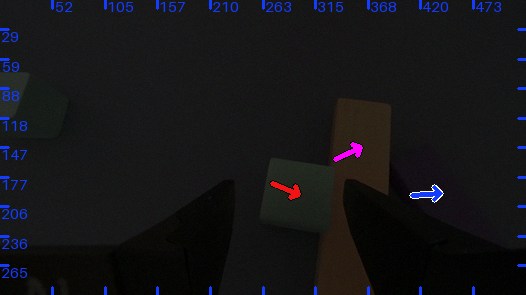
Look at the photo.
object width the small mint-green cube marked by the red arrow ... 2.9 cm.
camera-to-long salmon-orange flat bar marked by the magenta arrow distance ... 13.4 cm.
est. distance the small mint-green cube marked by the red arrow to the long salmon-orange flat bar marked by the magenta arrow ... 4.4 cm.
